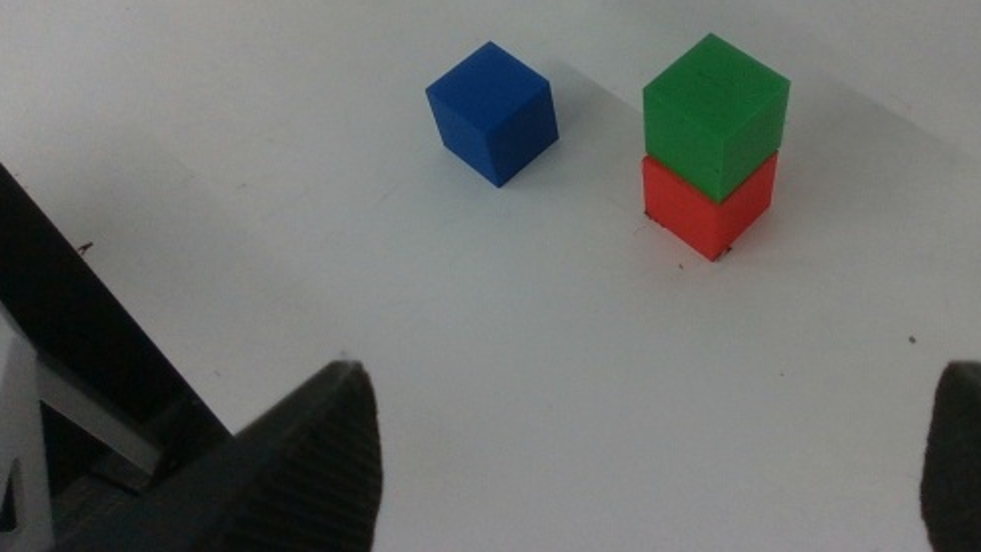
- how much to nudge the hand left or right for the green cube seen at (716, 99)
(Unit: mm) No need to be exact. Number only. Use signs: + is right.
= 43
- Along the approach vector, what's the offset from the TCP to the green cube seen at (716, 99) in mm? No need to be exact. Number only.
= 299
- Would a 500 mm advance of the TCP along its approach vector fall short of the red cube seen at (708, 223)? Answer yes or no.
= no
